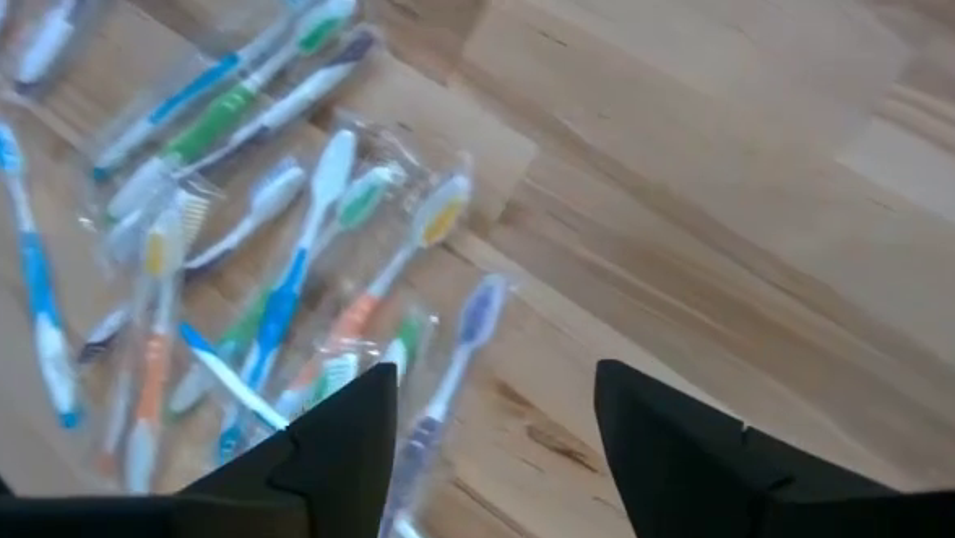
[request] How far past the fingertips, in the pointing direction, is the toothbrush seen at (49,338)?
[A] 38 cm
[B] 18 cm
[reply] [B] 18 cm
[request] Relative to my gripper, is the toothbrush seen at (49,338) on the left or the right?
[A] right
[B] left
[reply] [B] left
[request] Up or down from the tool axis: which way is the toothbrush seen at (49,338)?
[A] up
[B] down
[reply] [B] down
